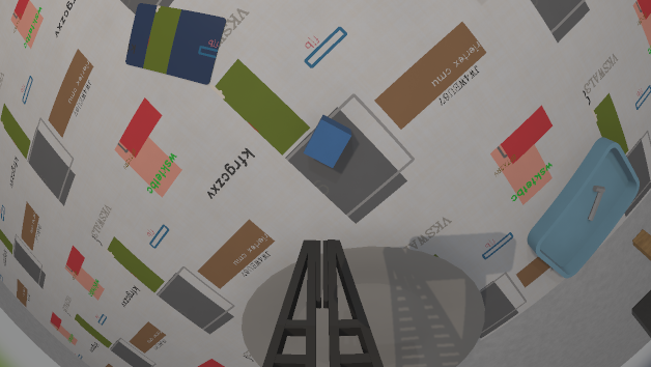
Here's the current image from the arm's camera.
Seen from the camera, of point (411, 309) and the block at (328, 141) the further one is point (411, 309).
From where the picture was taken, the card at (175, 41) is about 207mm away.
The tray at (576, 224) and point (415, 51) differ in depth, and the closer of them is point (415, 51).
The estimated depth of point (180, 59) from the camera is 212mm.
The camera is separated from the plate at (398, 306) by 292mm.
